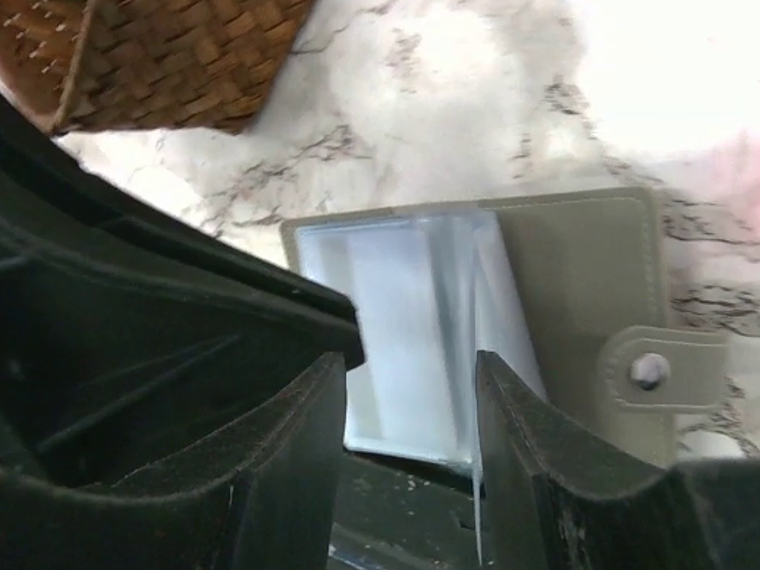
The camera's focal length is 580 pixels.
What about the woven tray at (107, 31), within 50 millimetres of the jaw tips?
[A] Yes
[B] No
B
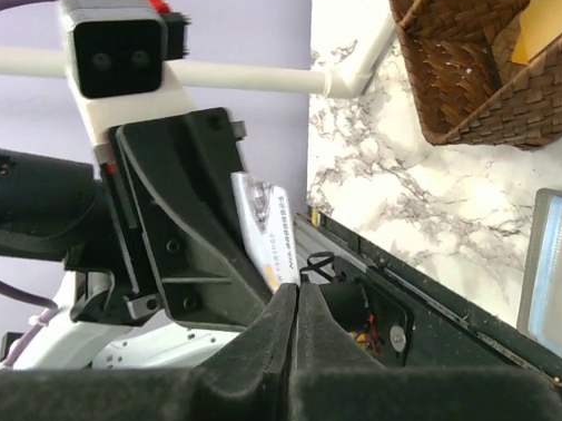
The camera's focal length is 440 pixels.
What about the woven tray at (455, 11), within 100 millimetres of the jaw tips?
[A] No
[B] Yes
A
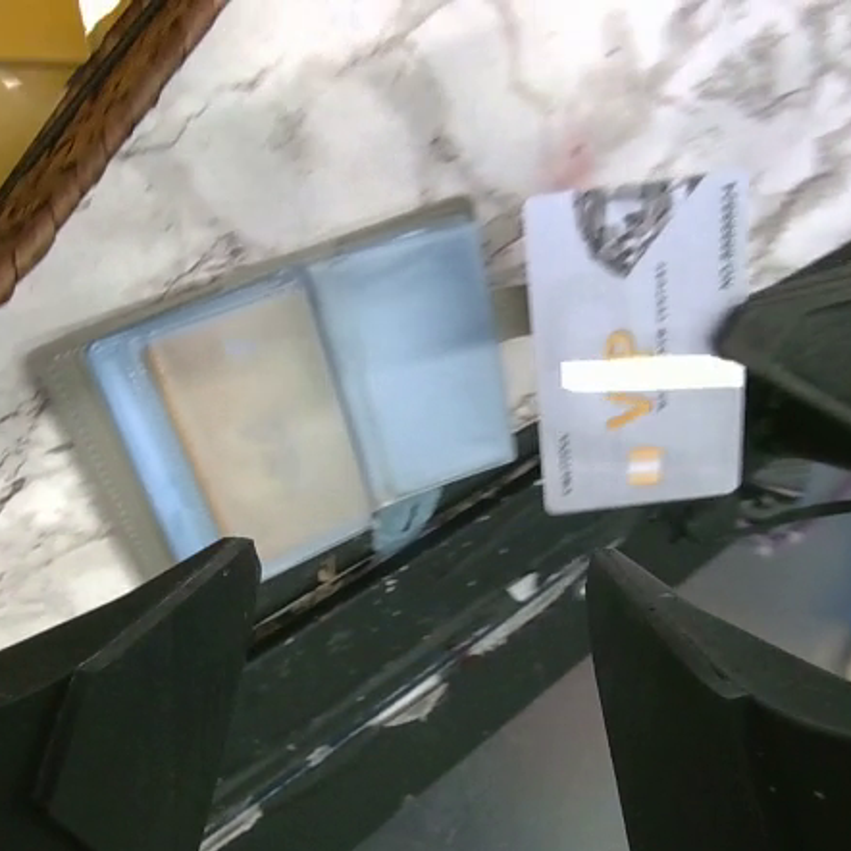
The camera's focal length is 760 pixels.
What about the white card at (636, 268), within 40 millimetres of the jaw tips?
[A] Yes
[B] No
B
